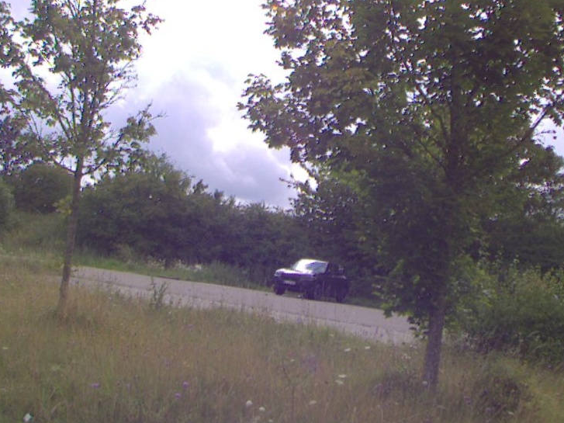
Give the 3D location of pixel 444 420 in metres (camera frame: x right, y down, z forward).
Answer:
(1.61, 2.00, 7.52)

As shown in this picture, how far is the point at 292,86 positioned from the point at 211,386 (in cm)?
336

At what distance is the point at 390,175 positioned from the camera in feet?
25.4

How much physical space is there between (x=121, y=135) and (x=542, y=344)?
24.0ft

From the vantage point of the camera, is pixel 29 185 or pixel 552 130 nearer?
pixel 552 130

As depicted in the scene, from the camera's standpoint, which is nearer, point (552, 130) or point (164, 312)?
point (552, 130)

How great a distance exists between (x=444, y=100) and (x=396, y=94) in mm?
550

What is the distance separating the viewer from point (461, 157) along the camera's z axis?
9.16 m

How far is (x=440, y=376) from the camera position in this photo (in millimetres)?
8644

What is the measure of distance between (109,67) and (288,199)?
28.1m

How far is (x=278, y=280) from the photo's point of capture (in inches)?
1209

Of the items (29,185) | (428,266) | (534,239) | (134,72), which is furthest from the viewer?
(29,185)

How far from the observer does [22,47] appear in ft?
36.5

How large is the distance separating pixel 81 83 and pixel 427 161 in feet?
22.2

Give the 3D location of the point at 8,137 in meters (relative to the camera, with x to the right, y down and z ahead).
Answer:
(-18.82, -4.82, 52.93)

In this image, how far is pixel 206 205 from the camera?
1597 inches

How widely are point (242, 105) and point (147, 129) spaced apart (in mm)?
4305

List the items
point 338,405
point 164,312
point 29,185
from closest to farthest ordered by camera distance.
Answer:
point 338,405 → point 164,312 → point 29,185

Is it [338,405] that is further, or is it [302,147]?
[302,147]

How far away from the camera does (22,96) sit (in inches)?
461

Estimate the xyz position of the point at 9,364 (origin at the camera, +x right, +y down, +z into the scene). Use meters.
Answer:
(-2.94, 1.59, 8.15)

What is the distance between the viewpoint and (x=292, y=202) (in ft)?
133

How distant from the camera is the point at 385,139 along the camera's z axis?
25.2ft
